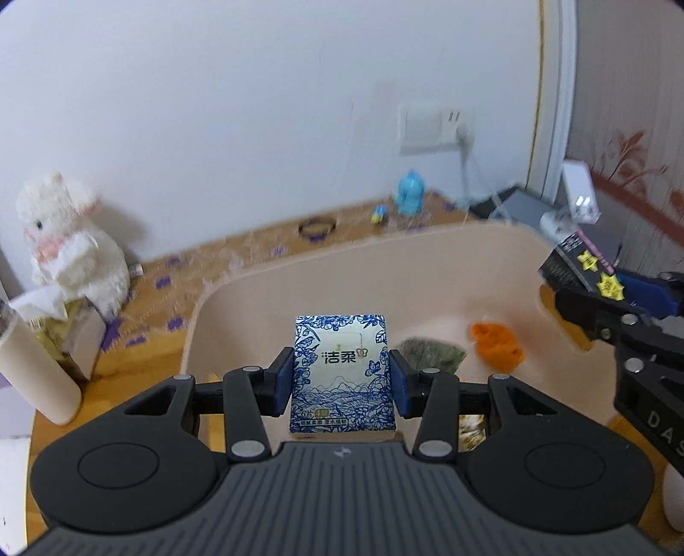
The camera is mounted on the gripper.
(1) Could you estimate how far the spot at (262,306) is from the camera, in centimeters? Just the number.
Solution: 25.1
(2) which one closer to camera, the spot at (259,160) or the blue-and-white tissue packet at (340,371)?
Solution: blue-and-white tissue packet at (340,371)
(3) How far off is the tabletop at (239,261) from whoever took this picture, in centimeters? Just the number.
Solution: 46.3
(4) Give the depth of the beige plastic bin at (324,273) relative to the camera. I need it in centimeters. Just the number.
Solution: 25.5
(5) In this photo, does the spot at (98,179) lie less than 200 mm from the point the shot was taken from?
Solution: Nope
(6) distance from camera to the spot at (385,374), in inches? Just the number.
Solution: 5.4
